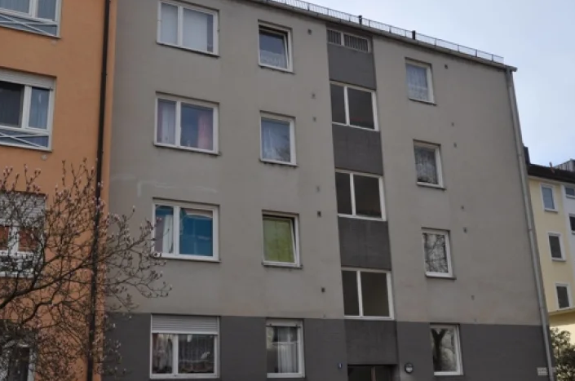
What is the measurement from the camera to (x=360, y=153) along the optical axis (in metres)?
19.3

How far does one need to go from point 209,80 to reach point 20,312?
955 centimetres

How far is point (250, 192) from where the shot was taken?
17.1m

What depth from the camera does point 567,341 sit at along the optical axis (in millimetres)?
29258

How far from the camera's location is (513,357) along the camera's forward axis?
19684 millimetres

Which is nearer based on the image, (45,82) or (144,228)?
(144,228)

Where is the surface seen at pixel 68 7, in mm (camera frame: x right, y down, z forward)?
(-5076, -4244, 15694)

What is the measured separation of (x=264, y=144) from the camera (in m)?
18.2

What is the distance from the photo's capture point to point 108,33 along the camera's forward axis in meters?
15.8

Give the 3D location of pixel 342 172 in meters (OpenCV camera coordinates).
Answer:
(1.56, -0.51, 18.98)

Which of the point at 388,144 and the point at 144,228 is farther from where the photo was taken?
the point at 388,144

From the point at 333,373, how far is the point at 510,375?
19.5 feet

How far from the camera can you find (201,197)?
16.5m

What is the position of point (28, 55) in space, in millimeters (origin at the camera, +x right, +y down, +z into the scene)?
(-5694, -2982, 14886)

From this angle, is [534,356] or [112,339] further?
[534,356]

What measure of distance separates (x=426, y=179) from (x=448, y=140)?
160 cm

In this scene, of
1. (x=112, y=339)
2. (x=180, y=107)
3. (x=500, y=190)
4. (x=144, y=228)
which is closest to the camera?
(x=144, y=228)

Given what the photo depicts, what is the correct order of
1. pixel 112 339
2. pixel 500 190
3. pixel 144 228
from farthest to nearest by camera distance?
pixel 500 190 → pixel 112 339 → pixel 144 228

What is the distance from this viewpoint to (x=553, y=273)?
34.7 m

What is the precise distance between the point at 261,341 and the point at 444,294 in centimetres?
594

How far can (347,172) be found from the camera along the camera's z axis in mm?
18992

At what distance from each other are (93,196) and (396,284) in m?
9.88

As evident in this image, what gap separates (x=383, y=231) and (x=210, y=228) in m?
5.10
